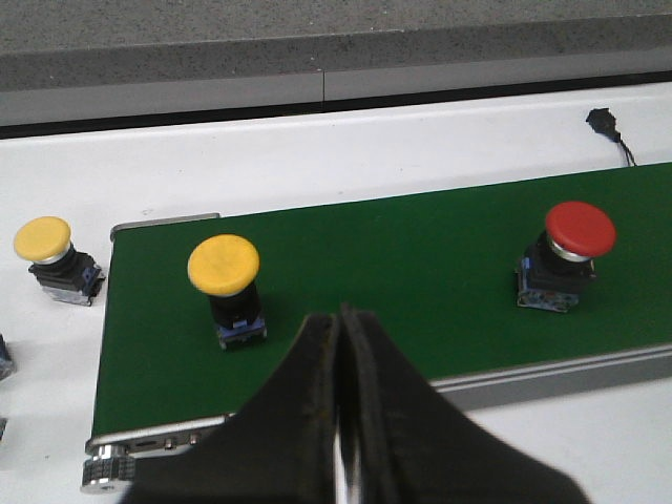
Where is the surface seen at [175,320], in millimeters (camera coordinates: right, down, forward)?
(-105, 60, 336)

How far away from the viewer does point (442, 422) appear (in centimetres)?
7.2

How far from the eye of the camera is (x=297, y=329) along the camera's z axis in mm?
334

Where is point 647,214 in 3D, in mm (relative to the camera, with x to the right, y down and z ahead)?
(234, -11, 391)

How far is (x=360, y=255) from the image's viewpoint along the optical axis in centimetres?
36.8

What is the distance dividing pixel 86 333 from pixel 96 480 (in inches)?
5.98

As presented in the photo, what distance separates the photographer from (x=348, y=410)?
10.5cm

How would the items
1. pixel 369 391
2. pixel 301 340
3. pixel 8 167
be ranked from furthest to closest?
pixel 8 167 → pixel 301 340 → pixel 369 391

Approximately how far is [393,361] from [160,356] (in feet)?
0.87

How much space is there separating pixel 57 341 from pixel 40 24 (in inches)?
11.65

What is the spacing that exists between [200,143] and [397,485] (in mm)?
505

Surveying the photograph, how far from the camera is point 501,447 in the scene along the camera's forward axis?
0.07 metres

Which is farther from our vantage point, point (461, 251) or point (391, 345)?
point (461, 251)

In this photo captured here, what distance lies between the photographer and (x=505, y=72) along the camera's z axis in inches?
22.10

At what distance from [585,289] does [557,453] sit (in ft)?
0.37

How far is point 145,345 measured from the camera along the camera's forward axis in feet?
1.07

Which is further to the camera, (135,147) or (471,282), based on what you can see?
(135,147)

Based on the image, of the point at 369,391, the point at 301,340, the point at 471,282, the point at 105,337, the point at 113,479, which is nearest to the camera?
the point at 369,391

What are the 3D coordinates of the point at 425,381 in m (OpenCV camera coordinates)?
(0.015, 0.025, 0.085)

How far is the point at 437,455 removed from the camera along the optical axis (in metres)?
0.06

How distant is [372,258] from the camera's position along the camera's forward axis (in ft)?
1.20

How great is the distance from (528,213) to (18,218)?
1.444ft

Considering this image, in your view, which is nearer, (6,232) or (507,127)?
(6,232)
